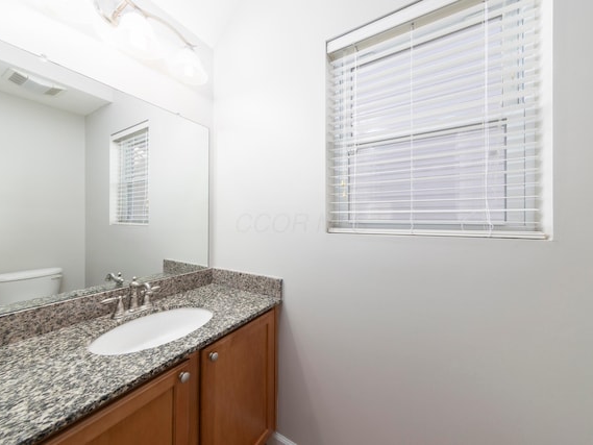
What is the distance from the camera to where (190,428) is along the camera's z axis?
85 cm

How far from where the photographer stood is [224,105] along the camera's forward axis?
152 centimetres

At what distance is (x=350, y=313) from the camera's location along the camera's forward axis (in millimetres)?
1108

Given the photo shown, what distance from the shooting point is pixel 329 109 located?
3.92 ft

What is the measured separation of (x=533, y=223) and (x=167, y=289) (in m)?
1.70

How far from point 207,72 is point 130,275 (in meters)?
1.30

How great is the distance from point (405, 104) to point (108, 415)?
147 centimetres

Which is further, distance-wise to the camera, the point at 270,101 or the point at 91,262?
the point at 270,101

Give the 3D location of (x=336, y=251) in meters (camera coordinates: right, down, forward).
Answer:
(0.19, 0.14, 1.14)

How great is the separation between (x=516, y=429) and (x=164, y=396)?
120 cm

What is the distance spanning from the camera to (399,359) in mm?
1003

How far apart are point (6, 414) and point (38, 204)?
742mm

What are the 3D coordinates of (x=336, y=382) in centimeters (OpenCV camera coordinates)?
(20, 78, 115)

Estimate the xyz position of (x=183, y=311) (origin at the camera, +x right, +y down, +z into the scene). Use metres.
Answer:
(-0.57, 0.45, 1.21)

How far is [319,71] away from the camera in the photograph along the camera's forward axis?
117 cm

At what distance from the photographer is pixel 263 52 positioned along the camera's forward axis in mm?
1349

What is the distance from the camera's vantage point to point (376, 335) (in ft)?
3.45

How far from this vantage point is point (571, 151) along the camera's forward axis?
2.38ft

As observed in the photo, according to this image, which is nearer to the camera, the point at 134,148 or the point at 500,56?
the point at 500,56

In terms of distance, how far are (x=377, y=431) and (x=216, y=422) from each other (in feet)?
2.33

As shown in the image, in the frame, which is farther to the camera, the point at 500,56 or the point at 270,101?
the point at 270,101

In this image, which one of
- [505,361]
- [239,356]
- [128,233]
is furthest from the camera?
[128,233]

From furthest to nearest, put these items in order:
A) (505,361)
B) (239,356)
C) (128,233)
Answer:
(128,233) > (239,356) > (505,361)
